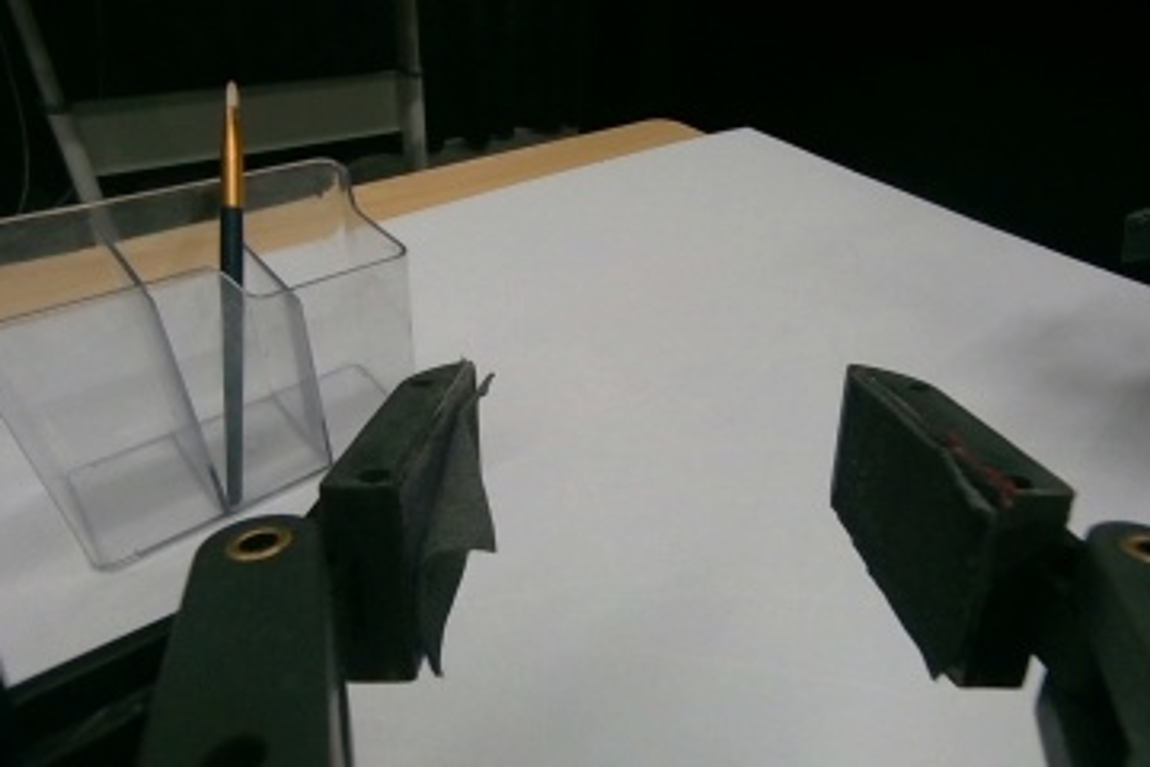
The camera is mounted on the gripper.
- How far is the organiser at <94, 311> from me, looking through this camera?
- 18.8 cm
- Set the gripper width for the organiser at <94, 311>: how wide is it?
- 12.9 cm
